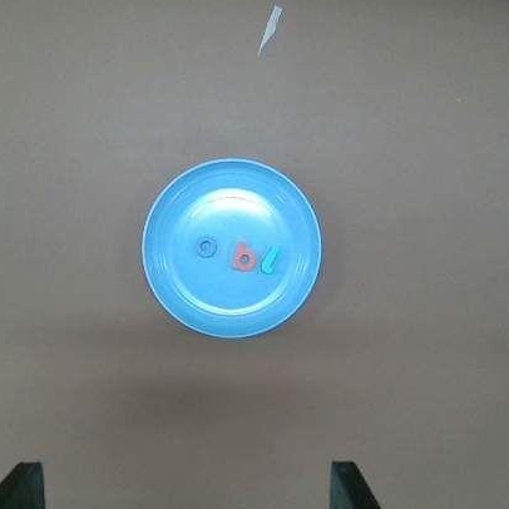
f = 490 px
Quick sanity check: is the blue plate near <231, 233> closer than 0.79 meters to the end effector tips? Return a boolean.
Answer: True
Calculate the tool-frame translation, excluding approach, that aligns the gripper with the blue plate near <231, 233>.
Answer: Right by 0.023 meters, up by 0.090 meters
